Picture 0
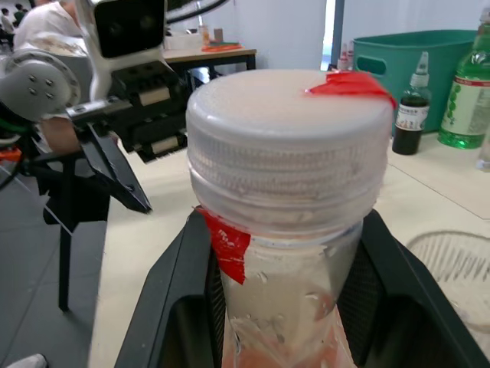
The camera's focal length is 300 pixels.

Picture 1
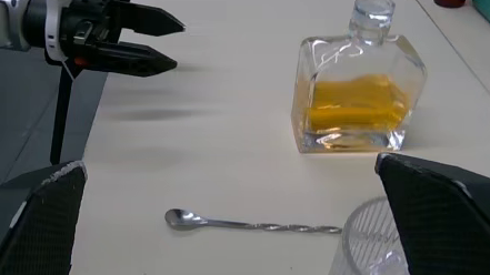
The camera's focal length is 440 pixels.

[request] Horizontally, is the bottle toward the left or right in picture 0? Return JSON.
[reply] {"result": "right"}
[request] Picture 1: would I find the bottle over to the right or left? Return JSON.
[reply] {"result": "right"}
